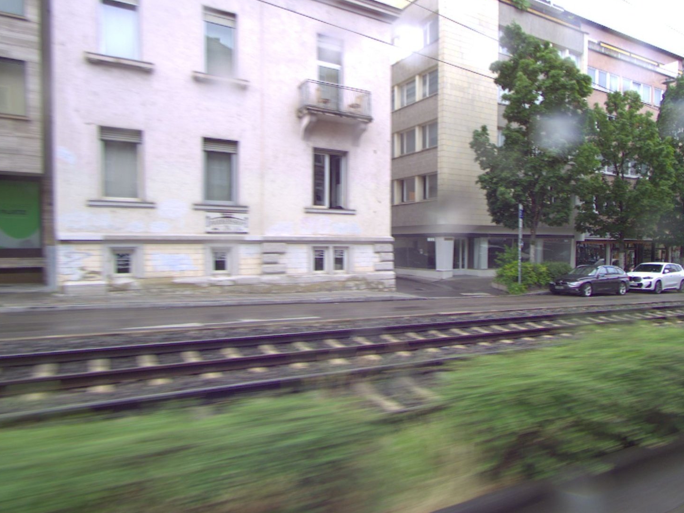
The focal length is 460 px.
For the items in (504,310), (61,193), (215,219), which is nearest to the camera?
(504,310)

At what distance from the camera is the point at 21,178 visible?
17114 mm

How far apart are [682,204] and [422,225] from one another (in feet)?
55.8

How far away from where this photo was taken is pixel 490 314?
37.7 feet

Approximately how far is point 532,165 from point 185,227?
1635 cm

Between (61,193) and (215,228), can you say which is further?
(215,228)

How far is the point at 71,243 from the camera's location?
14425mm

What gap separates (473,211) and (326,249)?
11.9 metres

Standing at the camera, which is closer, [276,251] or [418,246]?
[276,251]

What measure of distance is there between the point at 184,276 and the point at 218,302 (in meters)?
2.34

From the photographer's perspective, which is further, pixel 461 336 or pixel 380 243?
pixel 380 243

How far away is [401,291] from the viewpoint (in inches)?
732

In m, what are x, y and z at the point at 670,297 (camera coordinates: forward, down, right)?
(17.62, 1.53, 12.82)

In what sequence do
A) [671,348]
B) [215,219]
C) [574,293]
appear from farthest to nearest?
[574,293] → [215,219] → [671,348]

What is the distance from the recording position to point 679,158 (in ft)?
99.5

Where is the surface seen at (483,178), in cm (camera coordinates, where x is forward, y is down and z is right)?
(2269, -371, 704)

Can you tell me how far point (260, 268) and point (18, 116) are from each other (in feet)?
30.4

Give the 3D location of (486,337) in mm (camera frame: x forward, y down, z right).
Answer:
(9174, 1556, 2899)

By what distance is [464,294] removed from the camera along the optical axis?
62.1 ft

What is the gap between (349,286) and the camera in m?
18.8

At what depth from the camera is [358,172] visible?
19.0m

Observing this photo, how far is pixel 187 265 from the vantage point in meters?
16.0

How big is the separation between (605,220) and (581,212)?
2084mm
